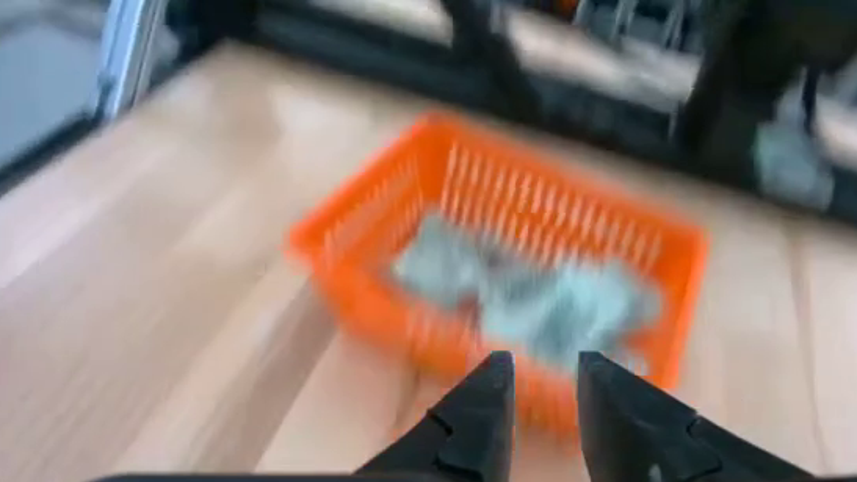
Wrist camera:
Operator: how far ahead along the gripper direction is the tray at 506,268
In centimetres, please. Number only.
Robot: 15.5
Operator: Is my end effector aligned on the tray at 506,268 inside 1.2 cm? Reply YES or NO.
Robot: NO
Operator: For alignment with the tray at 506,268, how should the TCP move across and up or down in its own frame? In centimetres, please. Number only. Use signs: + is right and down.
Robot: (-0.5, 2.8)
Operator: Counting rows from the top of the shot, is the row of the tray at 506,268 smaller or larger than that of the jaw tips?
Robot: smaller
